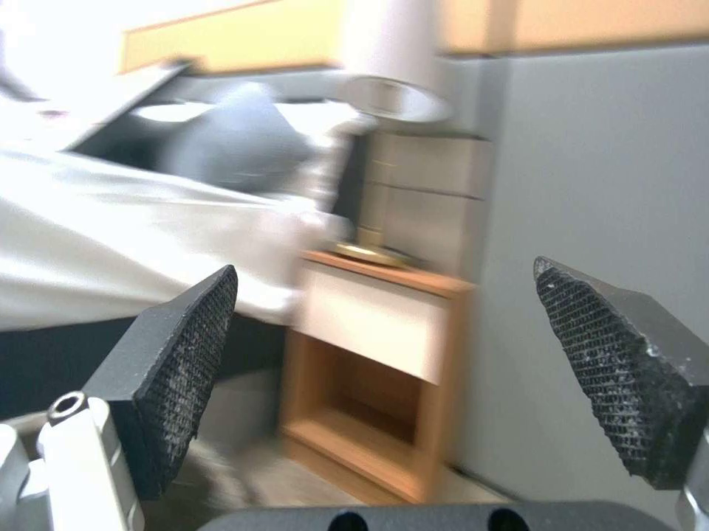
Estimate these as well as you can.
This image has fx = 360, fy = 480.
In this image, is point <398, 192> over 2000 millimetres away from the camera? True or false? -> false
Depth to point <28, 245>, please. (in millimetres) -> 534 millimetres
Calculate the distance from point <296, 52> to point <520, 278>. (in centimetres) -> 99.6 centimetres
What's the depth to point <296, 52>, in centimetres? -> 135.2 centimetres
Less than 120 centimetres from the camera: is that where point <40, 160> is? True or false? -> true
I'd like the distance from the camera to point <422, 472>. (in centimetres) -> 88.6 centimetres
